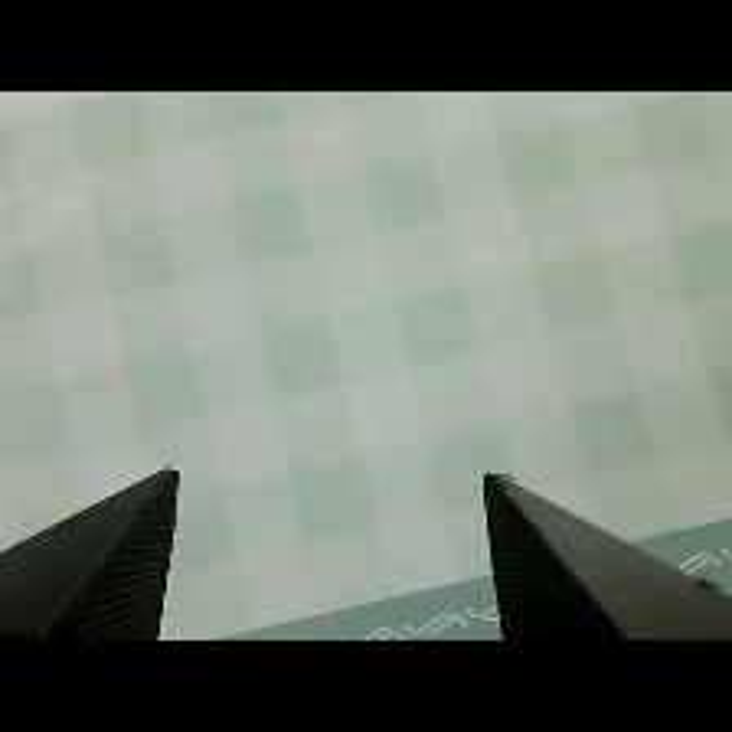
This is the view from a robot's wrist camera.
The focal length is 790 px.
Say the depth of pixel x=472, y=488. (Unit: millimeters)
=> I'd estimate 423mm.
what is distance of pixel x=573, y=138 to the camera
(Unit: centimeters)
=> Around 43.9cm.
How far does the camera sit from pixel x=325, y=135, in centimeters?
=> Roughly 44.4cm.
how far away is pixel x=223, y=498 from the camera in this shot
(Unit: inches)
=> Looks like 16.8in.
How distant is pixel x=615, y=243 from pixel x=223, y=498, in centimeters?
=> ~25.7cm
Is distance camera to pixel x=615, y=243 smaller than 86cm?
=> Yes
